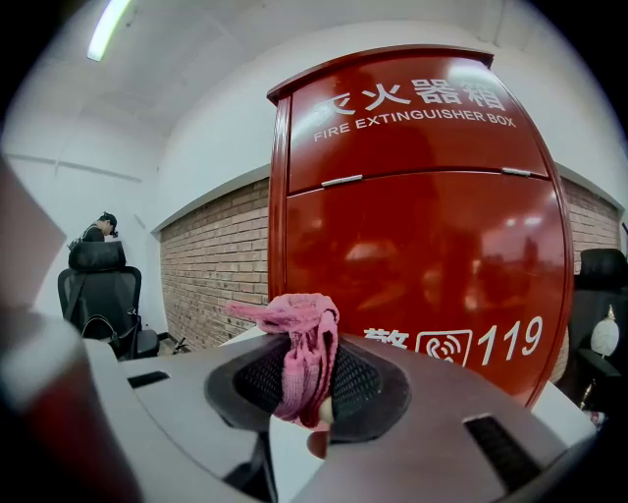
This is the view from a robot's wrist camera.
Q: Work out how far the cloth at 305,349 is from the camera's viewpoint. Report lengths in centimetres.
A: 8.7 cm, roughly.
Q: Is pixel 318,210 nearer the camera than pixel 314,380, or is it the reverse?
A: Pixel 314,380 is nearer the lens.
Q: Pixel 400,271 is how far from the camera in centimetres?
A: Somewhere near 9.9 cm.
